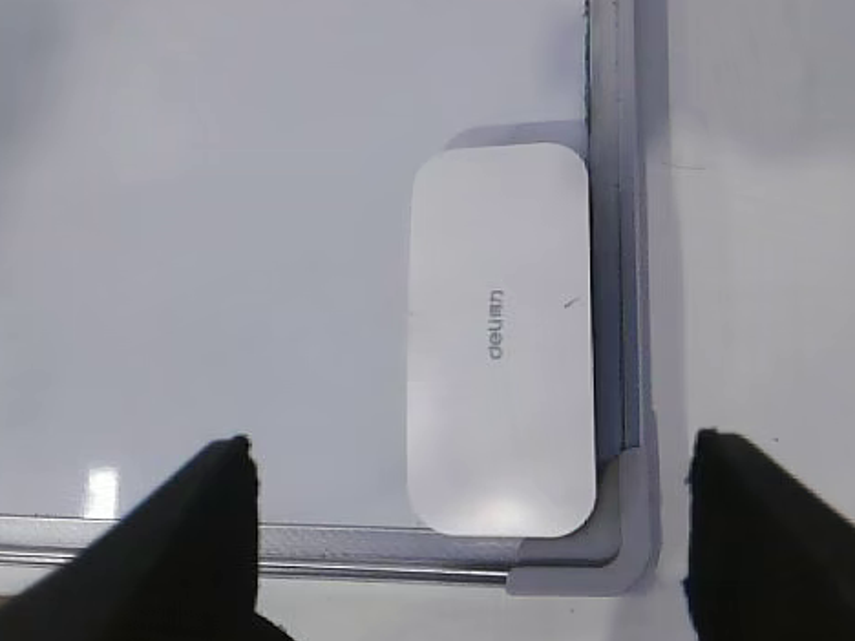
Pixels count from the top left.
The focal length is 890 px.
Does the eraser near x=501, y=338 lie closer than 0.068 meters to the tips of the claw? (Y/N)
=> N
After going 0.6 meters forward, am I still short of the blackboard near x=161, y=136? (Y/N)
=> N
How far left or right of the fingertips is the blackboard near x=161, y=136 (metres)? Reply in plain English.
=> Maybe 0.121 meters left.
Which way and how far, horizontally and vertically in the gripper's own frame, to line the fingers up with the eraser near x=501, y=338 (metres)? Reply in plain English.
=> Go 0.014 meters right and 0.057 meters down.
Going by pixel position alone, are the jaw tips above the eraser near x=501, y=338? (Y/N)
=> N.
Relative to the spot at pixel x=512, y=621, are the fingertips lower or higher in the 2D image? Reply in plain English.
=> The fingertips are higher in the 2D image.
